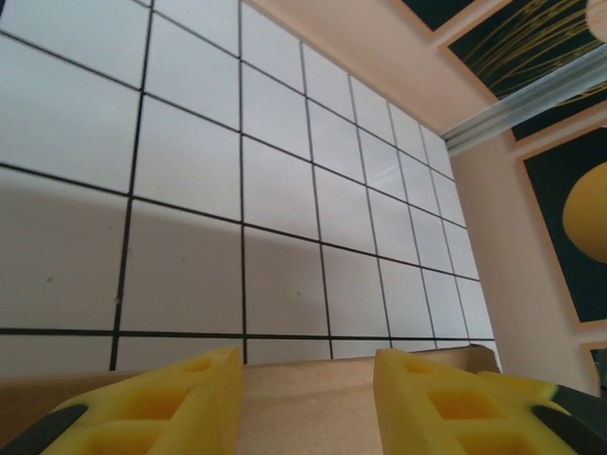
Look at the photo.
which one closer to camera, point (x=77, y=264) or point (x=288, y=347)?
Options: point (x=288, y=347) | point (x=77, y=264)

point (x=77, y=264)

Now find how far point (x=342, y=319) is from point (x=269, y=207).
Options: 28.1 cm | 6.9 cm | 13.9 cm | 3.4 cm

13.9 cm

In terms of distance to the camera, which is greater: point (x=430, y=231) or point (x=269, y=207)?
Options: point (x=269, y=207) | point (x=430, y=231)

point (x=430, y=231)

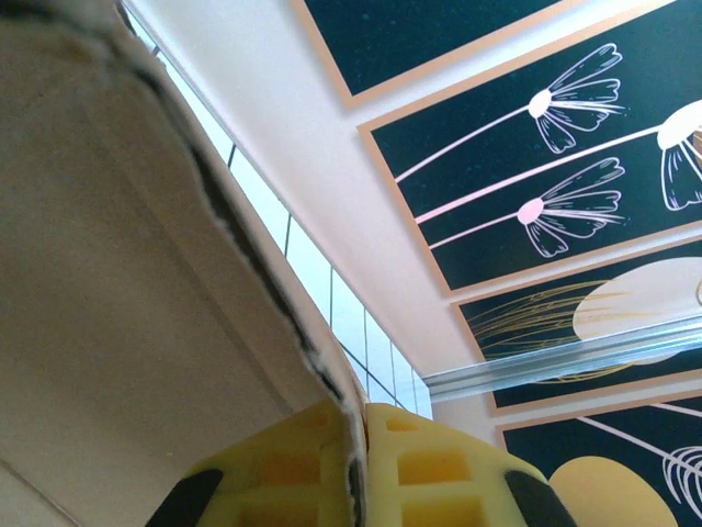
which one closer to camera, point (x=595, y=201) or point (x=534, y=310)?
Options: point (x=595, y=201) | point (x=534, y=310)

point (x=595, y=201)

Now find how far point (x=534, y=310) is from point (x=610, y=88).
Options: 37.9 cm | 61.9 cm

37.9 cm

In terms of distance to the camera, which is greater: point (x=635, y=186) or point (x=462, y=315)?
Options: point (x=462, y=315) | point (x=635, y=186)

point (x=462, y=315)

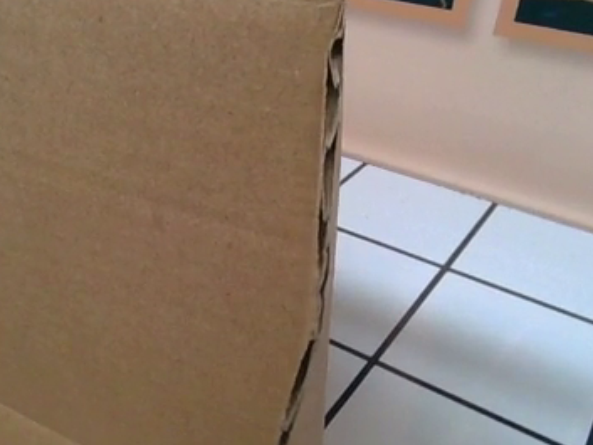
which one closer to camera, point (x=434, y=395) or point (x=385, y=267)?
Options: point (x=434, y=395) | point (x=385, y=267)

point (x=434, y=395)

Now find how far point (x=464, y=205) is from point (x=355, y=435).
Options: 12.6 cm | 41.7 cm | 23.0 cm

23.0 cm

In terms of distance to the camera, which is greater: point (x=373, y=19) or point (x=519, y=382)?
Options: point (x=373, y=19) | point (x=519, y=382)

point (x=373, y=19)

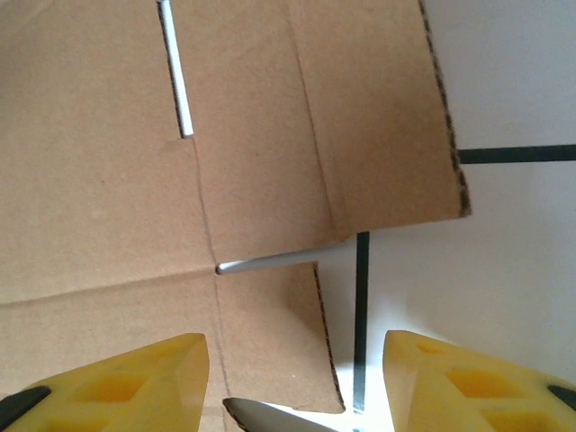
which one closer to camera, the thin slit seen at (x=175, y=67) or point (x=373, y=49)?
Options: the thin slit seen at (x=175, y=67) | point (x=373, y=49)

point (x=373, y=49)

Now find how far point (x=373, y=49) is from the thin slit seen at (x=175, y=67).
Options: 4.7 cm | 2.8 cm | 8.0 cm

8.0 cm

In terms of distance to the camera, which is greater: point (x=192, y=277) or point (x=46, y=168)?
Options: point (x=192, y=277) | point (x=46, y=168)

point (x=46, y=168)

